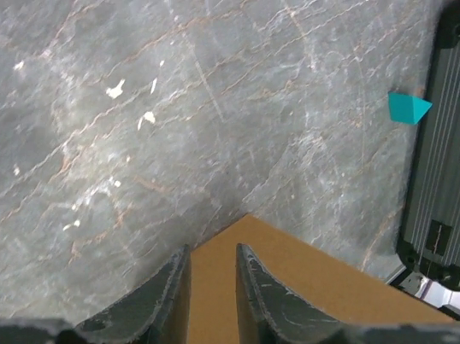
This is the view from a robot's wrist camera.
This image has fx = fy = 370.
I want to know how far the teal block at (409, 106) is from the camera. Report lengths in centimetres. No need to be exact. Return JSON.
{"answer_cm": 36}
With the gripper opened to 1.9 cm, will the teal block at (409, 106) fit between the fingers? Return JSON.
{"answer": false}
